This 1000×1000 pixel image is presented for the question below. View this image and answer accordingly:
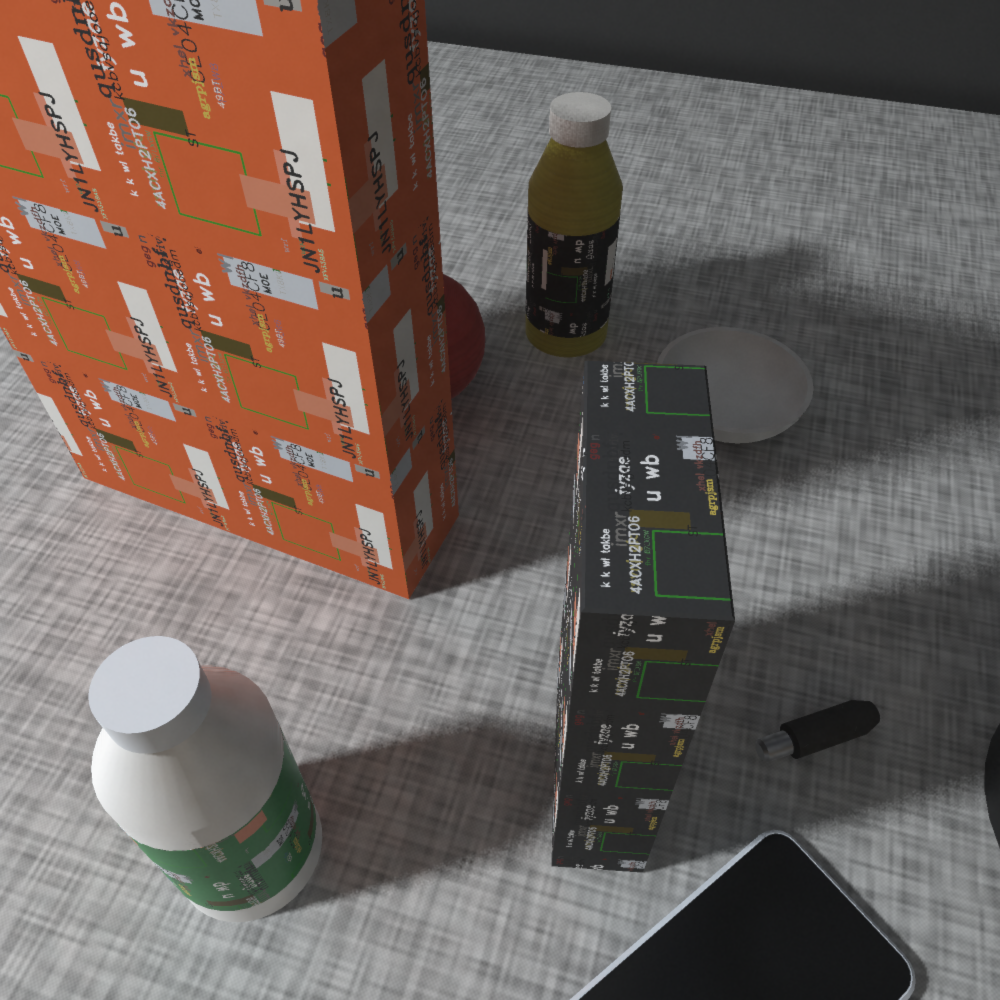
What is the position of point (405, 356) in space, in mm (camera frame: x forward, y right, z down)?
(333, -35, -53)

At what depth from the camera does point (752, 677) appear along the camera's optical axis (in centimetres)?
39.6

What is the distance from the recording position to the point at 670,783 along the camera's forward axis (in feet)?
0.907

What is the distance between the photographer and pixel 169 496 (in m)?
0.447

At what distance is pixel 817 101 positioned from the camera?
2.389 ft

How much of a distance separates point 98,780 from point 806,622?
30.1cm

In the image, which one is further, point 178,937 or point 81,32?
point 178,937

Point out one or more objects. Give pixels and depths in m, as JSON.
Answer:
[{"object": "bottle", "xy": [202, 779], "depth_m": 0.260}, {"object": "plug", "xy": [819, 730], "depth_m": 0.365}]

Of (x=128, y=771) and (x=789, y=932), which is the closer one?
(x=128, y=771)

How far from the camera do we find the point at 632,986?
311 mm

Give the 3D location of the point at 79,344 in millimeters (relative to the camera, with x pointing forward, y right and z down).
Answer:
(378, -177, -66)

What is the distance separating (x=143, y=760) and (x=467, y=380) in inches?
11.01

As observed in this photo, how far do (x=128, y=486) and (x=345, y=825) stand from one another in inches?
8.39

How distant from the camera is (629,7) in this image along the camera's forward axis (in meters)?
0.752

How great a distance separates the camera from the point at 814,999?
12.14 inches

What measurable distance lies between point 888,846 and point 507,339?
0.336 meters

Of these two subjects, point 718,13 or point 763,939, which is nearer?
point 763,939

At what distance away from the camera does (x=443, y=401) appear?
384mm
